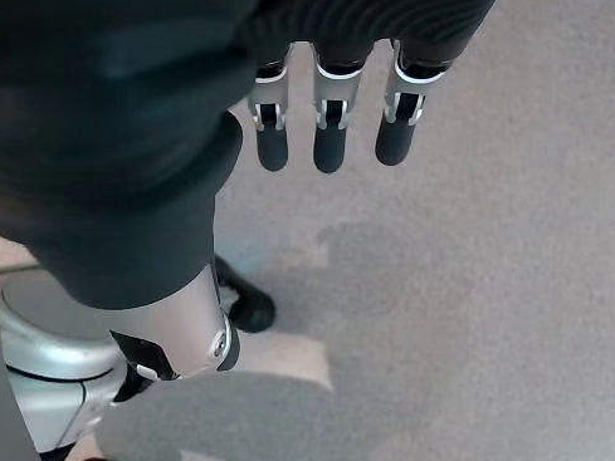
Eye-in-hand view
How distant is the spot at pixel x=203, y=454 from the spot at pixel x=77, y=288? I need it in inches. About 20.3 in
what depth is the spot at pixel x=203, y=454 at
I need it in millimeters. About 513 mm
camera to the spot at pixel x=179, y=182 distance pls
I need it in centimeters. About 7.2 cm
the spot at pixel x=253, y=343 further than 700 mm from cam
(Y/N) N
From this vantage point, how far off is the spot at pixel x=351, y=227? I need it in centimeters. About 52.7 cm
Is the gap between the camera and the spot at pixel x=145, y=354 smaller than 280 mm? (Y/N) Y
